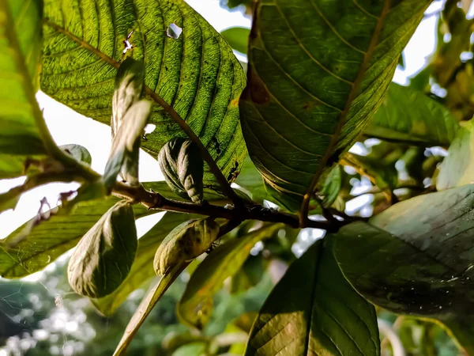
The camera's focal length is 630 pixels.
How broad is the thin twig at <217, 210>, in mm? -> 4 millimeters
